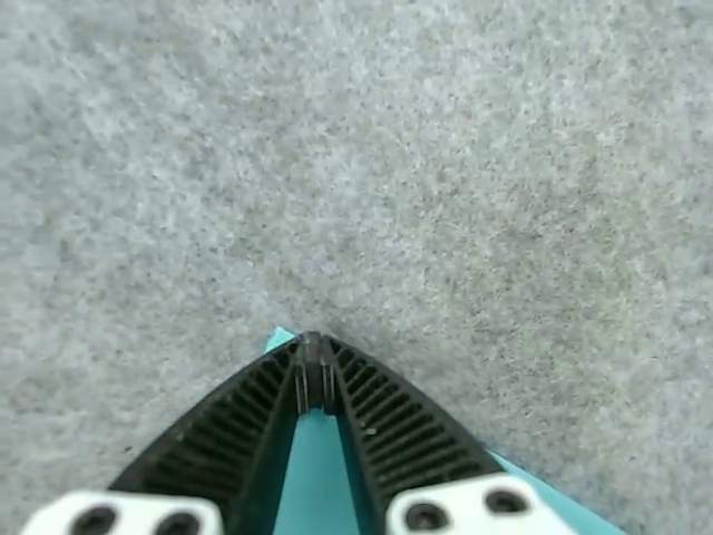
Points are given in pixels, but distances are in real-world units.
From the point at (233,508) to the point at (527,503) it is 43mm.
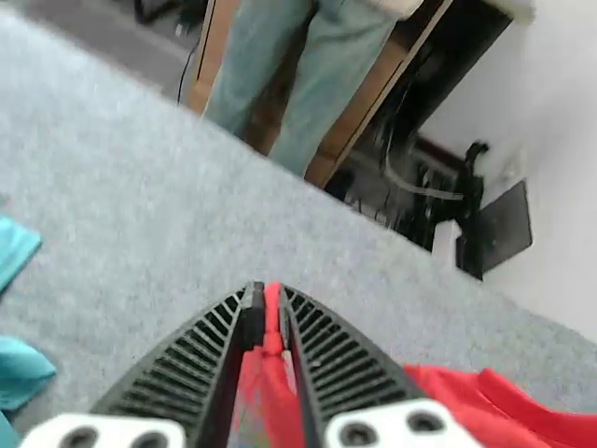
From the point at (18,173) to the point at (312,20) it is 673mm.
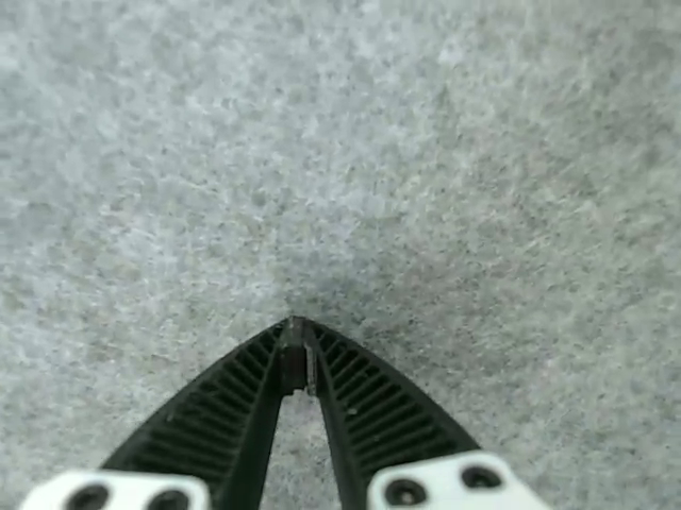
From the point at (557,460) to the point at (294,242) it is 94mm.
